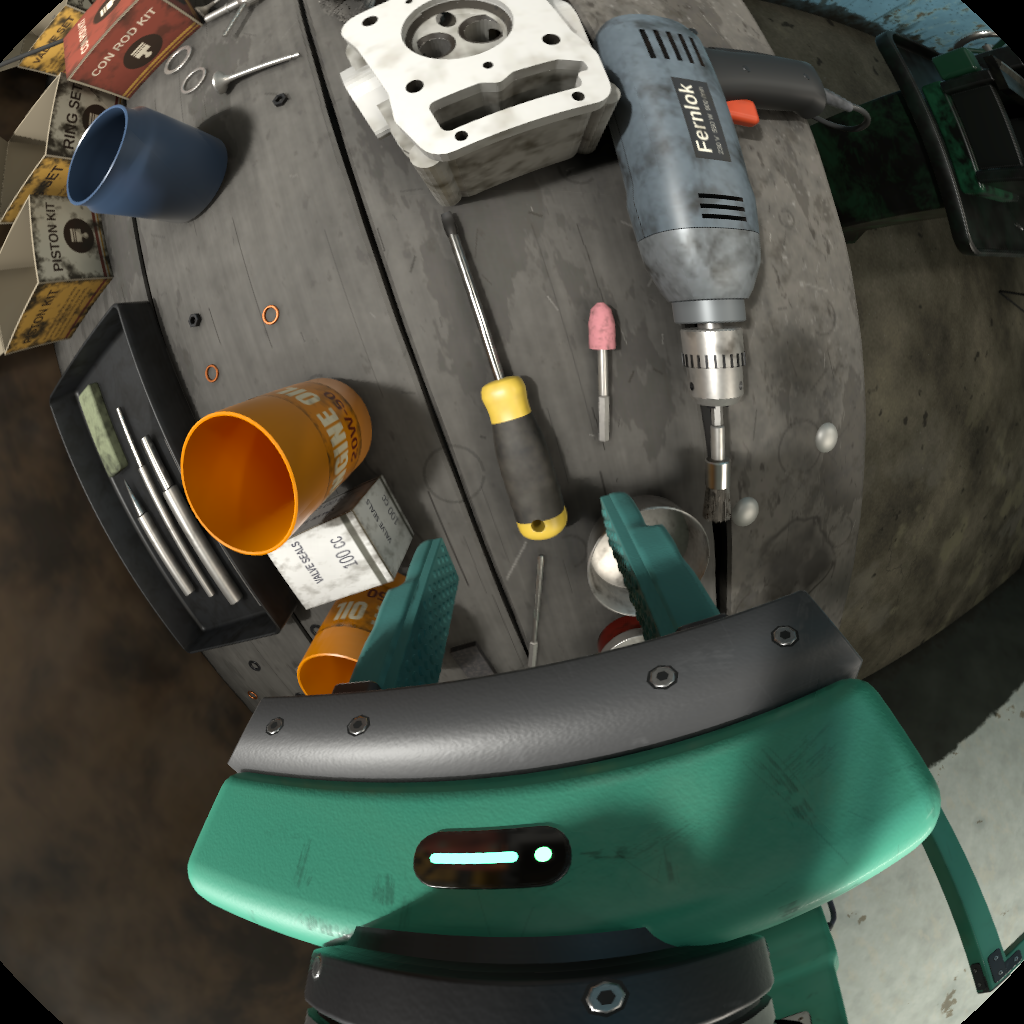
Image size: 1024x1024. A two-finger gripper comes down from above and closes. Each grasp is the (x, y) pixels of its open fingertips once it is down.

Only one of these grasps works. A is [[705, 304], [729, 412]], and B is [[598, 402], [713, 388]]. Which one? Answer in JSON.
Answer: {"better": "A", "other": "finger_hits_object"}

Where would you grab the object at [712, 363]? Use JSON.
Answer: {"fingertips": [[647, 318], [741, 406]]}

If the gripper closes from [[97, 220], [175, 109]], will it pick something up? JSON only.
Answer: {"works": true}

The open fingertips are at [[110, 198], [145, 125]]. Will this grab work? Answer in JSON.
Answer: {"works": false, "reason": "too_narrow"}

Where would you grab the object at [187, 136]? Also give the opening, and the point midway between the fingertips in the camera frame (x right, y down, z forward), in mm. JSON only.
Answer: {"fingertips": [[101, 225], [159, 100]], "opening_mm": 90, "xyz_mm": [-240, -218, 102]}

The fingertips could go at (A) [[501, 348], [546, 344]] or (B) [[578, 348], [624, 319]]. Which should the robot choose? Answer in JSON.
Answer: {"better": "B", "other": "misses"}

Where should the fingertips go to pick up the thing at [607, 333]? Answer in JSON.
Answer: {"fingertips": [[579, 374], [623, 373]]}

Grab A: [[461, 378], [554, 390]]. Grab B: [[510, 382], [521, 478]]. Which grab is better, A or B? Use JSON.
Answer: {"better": "A", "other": "too_narrow"}

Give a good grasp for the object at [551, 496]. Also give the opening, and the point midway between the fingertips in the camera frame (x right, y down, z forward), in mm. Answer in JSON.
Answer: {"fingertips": [[483, 434], [547, 411]], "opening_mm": 42, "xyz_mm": [2, -55, 250]}

